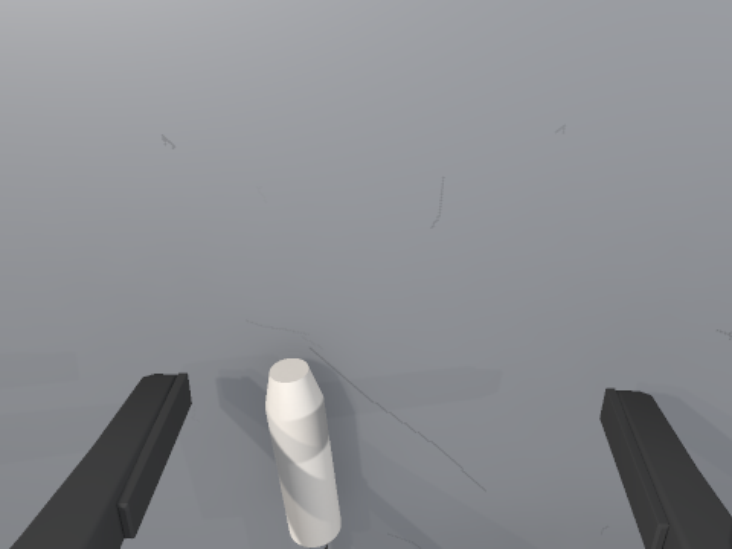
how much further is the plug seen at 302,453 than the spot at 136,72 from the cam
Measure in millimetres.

22 mm

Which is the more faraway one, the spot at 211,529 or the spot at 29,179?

the spot at 211,529

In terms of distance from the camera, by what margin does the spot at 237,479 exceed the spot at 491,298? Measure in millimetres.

25 mm

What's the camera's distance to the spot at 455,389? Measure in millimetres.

126 mm

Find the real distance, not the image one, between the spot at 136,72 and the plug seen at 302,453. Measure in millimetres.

66 mm

